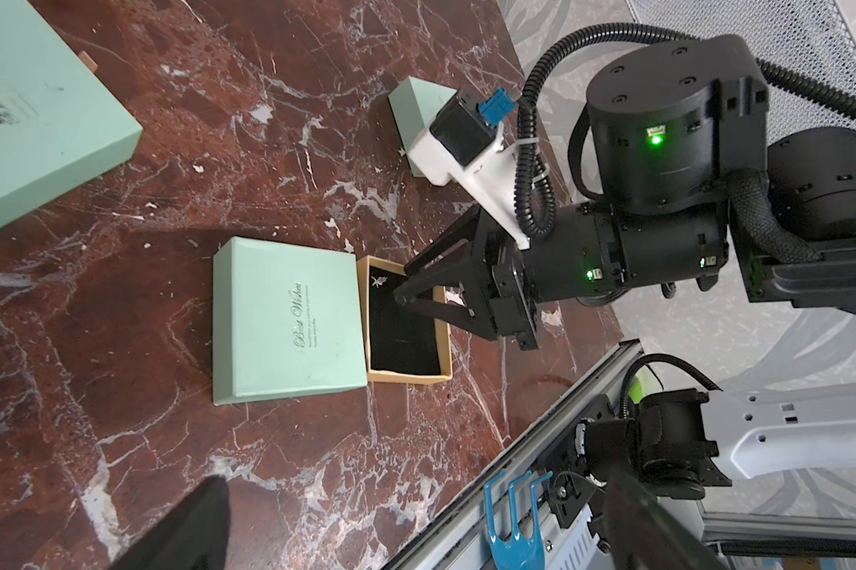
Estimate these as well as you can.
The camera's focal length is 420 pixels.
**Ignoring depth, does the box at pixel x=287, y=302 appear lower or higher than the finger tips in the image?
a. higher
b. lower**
a.

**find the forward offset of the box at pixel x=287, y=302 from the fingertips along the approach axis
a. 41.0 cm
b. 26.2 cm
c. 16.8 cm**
c.

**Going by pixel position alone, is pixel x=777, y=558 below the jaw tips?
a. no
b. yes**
b.

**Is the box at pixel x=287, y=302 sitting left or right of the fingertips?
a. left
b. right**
a.

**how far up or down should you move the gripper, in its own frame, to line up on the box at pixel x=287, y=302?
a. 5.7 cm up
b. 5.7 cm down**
b.

